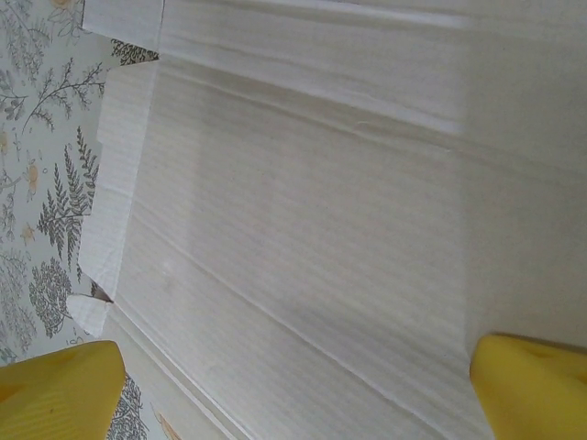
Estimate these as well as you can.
Camera-to-paper box near column 321, row 183 range?
The depth of the paper box near column 321, row 183 is 117 mm.
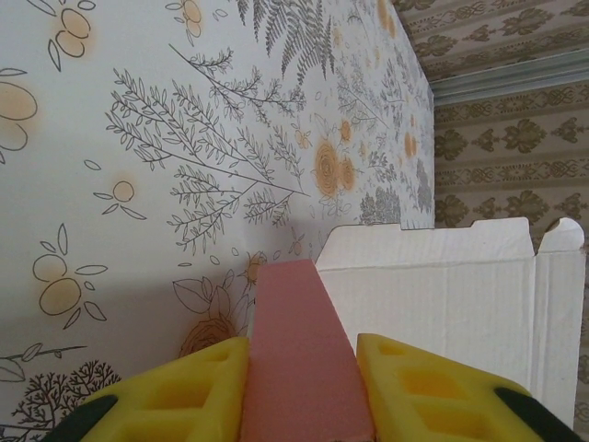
Camera-to-spot at pixel column 317, row 193 range?
The depth of the spot at pixel column 317, row 193 is 273 mm.
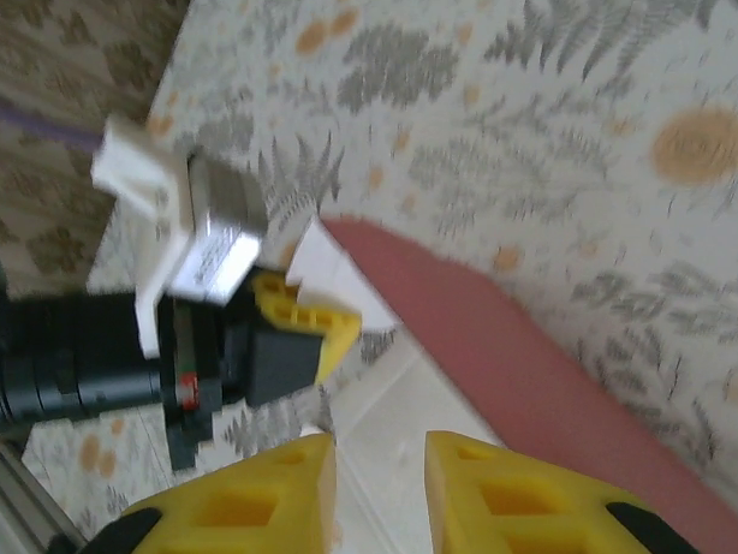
Camera-to-whitish inner panel near column 394, row 389 range?
The depth of the whitish inner panel near column 394, row 389 is 319 mm.
